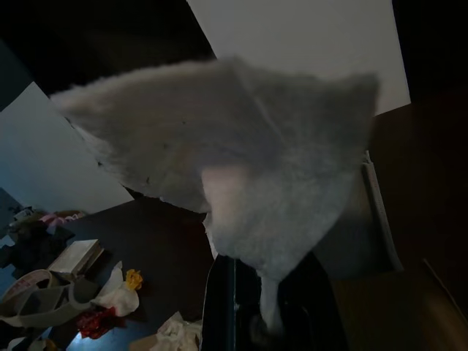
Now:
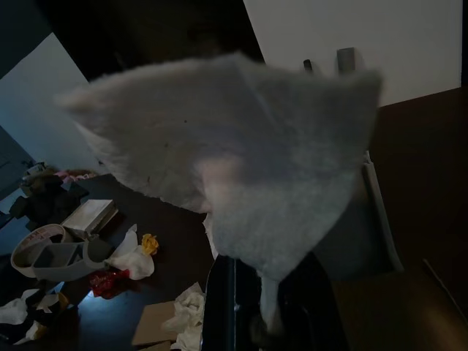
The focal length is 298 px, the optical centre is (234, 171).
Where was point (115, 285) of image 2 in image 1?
[101, 324]
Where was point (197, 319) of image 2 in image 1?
[176, 345]
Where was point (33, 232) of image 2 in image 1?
[19, 280]
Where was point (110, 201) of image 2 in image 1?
[96, 240]
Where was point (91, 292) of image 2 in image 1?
[79, 333]
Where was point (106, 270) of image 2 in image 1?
[92, 310]
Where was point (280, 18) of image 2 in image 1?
[242, 55]
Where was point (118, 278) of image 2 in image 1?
[104, 317]
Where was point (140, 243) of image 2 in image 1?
[124, 280]
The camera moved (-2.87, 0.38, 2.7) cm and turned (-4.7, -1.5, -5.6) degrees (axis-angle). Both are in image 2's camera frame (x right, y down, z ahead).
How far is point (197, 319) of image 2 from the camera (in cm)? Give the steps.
Match in image 1: (176, 345)
Lens distortion: small
With the camera's turn undone = (176, 345) rotated by (4.7, 1.5, 5.6) degrees = (172, 307)
Parallax in x = 172 - 197 = -25 px
Pixels from centre = 172 - 234 = -62 px
Depth = (focal length × move right - pixels from centre × move ahead) / parallax = (298 × (-2.87) - (-62) × 2.7) / (-25) = (-855.26 - (-167.4)) / (-25) = -687.86 / (-25) = 27.5 cm
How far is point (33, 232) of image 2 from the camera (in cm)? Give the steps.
Match in image 1: (19, 280)
Lens distortion: small
With the camera's turn undone = (19, 280) rotated by (4.7, 1.5, 5.6) degrees = (27, 231)
Parallax in x = 27 - 33 = -6 px, too small to triangulate
Depth by eye ≈ 52.8 cm
